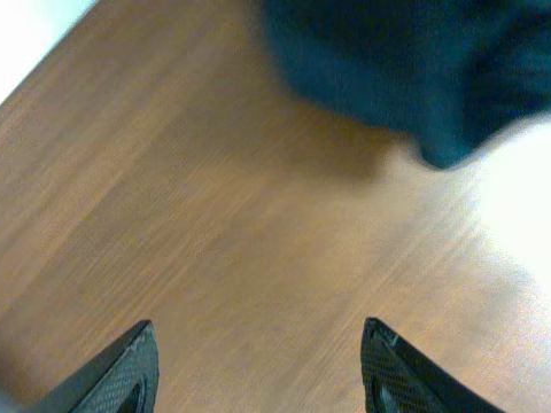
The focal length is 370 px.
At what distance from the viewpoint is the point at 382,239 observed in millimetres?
322

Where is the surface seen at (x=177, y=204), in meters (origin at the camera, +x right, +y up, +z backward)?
(-0.089, 0.002, -0.333)

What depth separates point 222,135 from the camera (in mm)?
341

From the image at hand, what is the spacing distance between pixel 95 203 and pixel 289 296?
0.640ft

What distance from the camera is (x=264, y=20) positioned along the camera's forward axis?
0.34m

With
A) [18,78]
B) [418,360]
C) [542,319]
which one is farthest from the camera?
[18,78]

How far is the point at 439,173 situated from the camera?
12.93 inches

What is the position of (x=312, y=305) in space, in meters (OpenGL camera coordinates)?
(0.031, -0.084, -0.316)

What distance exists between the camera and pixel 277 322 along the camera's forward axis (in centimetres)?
31.5

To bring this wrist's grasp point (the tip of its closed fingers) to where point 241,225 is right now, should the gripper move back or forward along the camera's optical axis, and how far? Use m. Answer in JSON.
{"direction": "forward", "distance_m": 0.233}

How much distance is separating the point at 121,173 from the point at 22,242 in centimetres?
11.1

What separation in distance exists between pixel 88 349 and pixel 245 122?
244 millimetres

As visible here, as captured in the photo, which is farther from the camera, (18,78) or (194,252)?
(18,78)

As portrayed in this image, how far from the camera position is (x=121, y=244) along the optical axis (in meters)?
0.33

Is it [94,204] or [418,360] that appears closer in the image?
[418,360]

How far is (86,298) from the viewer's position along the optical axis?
1.061 ft

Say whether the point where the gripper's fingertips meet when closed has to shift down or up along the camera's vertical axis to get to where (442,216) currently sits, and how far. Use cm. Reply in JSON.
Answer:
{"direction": "up", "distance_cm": 2.6}

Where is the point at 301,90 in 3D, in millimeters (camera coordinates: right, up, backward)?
(23, 104, -334)

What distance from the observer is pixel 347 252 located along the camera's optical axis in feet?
1.05

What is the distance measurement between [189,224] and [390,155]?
18.8cm

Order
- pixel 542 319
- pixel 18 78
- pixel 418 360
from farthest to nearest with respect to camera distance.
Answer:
pixel 18 78
pixel 542 319
pixel 418 360

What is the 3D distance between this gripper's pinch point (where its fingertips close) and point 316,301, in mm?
230

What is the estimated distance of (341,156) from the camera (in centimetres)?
33.4

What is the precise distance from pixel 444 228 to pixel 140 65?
0.32 meters

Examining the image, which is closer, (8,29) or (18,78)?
(8,29)

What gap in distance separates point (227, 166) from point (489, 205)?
0.751ft

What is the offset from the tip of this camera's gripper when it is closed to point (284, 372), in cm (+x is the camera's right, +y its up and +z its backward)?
(1.2, -10.4, -21.4)
